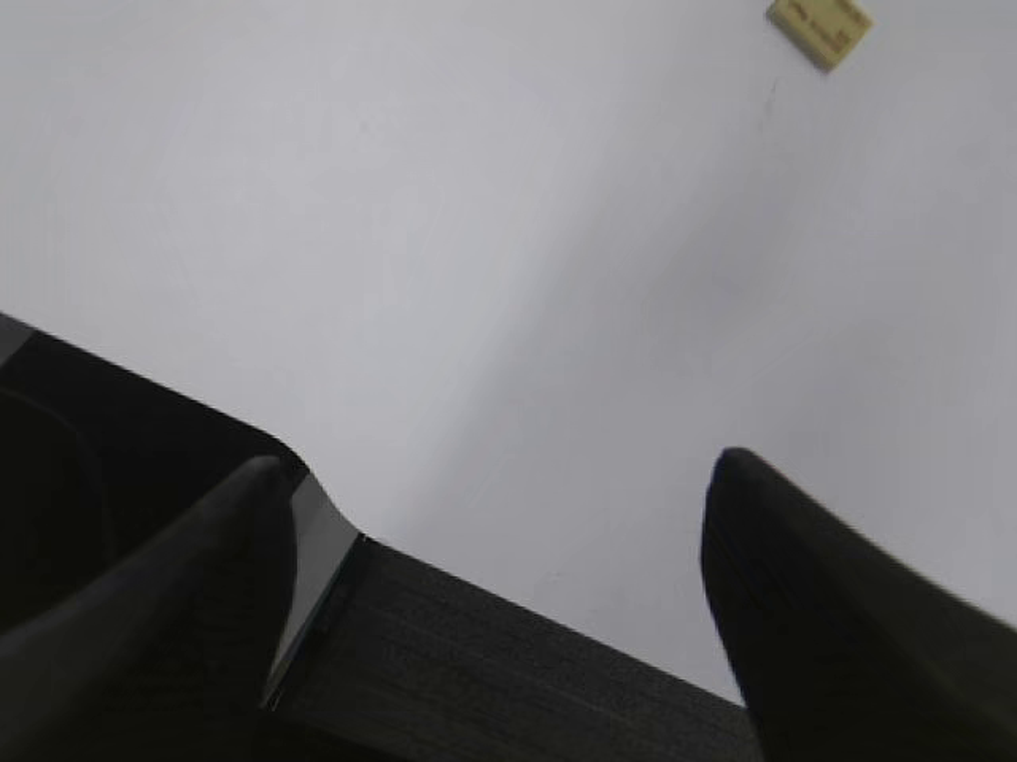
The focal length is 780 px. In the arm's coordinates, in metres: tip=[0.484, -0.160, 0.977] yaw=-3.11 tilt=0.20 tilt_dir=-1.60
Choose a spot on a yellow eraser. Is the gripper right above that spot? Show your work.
Yellow eraser: at (823, 27)
Going straight down, the gripper lands at: (488, 306)
Error right in the image ≈ 0.121 m
Error up in the image ≈ 0.101 m
Image right, in the arm's axes = (cos(yaw), sin(yaw)) = (cos(-3.11), sin(-3.11)) = (-1.000, -0.032)
Image up, in the arm's axes = (-sin(yaw), cos(yaw)) = (0.032, -1.000)
Move = error right * image right + error up * image up = 0.121 * (-1.000, -0.032) + 0.101 * (0.032, -1.000) = (-0.118, -0.105) m
Goal = tip + move = (0.484, -0.160) + (-0.118, -0.105) = (0.366, -0.265) m
Distance to move = sqrt((-0.118)^2 + (-0.105)^2) = 0.158 m
Lined up (within 0.02 m)? 0.158 >= 0.02, so no
